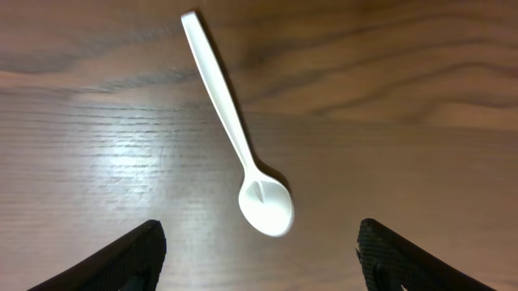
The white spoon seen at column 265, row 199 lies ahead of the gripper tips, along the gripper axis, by 0.085 m.
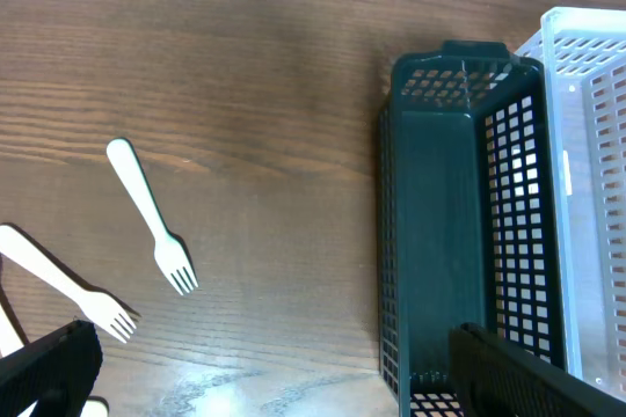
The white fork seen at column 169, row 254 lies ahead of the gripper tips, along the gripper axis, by 0.220 m.
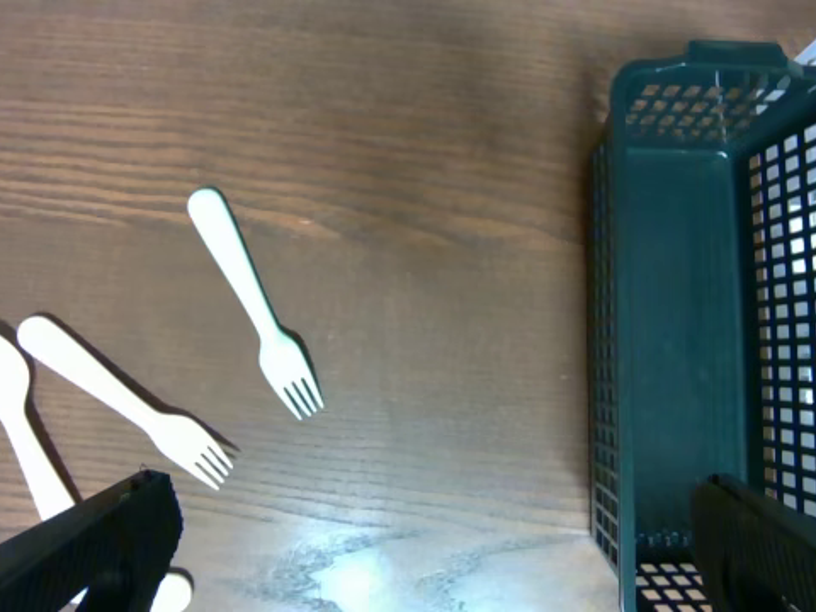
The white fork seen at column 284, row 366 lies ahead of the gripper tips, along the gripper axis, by 0.221 m.
